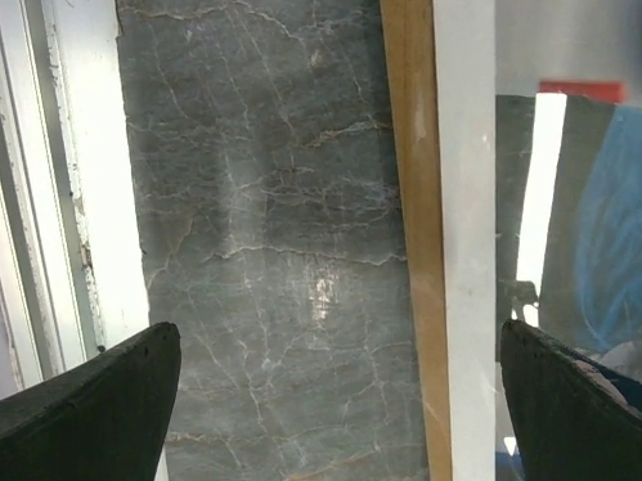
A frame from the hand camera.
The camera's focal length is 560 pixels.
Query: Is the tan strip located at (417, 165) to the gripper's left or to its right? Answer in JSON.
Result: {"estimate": "right"}
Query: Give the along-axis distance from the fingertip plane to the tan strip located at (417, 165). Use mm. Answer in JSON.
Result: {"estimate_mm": 45}
